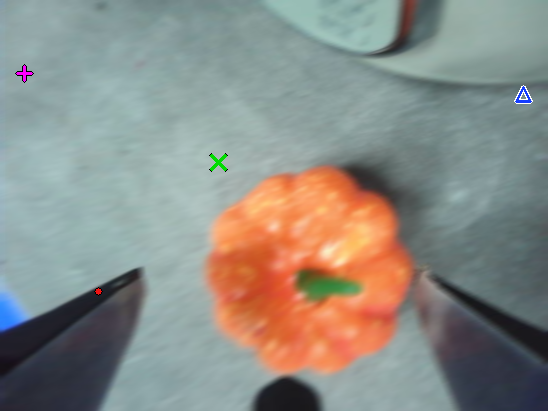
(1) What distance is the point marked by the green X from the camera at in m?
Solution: ~0.202 metres
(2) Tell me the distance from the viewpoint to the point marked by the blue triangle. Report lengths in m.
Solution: ~0.178 metres
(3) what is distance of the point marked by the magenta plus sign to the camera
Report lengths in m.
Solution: ~0.224 metres
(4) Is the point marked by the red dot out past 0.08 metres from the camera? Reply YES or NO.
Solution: YES
